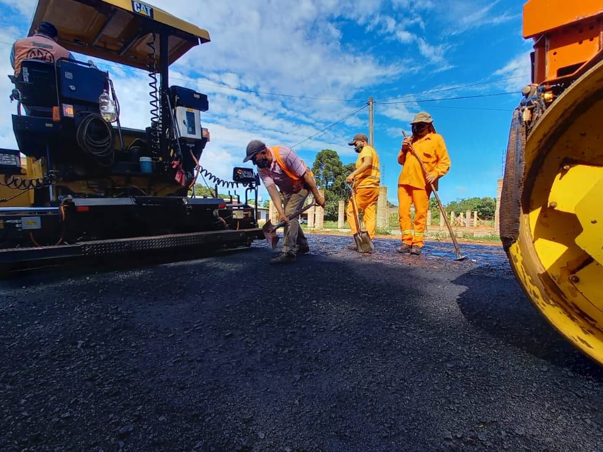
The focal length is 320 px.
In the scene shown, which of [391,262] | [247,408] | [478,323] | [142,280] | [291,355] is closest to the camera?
[247,408]

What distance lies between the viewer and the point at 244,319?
2.05m

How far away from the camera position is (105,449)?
1.00 meters

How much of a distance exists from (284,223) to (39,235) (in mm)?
2655

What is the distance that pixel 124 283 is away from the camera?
118 inches

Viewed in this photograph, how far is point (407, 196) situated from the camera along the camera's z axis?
4434 mm

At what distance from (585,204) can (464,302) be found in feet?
4.27

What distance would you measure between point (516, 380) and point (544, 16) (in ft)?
5.07

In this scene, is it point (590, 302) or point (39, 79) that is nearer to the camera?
point (590, 302)

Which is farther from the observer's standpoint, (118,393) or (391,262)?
(391,262)

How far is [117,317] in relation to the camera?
82.8 inches

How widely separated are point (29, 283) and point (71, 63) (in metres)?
2.48

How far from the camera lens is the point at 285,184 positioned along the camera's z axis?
4.26 m

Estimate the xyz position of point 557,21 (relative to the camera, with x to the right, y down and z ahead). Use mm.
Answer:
(1050, -839, 1322)

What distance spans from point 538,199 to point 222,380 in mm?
1547

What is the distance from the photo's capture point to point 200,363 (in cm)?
152

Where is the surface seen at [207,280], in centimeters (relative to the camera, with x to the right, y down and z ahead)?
(-91, 52, 303)

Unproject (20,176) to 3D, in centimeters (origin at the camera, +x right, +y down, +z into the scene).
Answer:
(-394, -69, 436)

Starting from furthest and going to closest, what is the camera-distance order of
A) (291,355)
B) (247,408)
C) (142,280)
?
(142,280), (291,355), (247,408)

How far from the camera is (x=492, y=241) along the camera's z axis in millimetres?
7277

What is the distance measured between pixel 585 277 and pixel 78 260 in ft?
14.5

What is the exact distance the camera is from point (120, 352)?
1635mm
